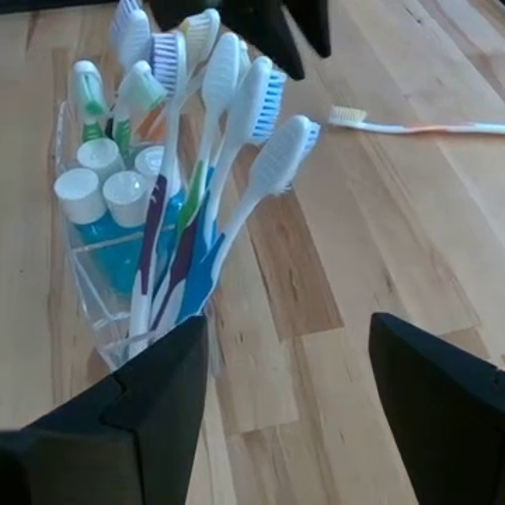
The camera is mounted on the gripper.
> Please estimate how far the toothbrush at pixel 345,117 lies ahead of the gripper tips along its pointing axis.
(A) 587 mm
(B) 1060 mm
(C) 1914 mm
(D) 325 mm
D
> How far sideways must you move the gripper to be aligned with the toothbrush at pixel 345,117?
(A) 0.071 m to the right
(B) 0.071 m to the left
A
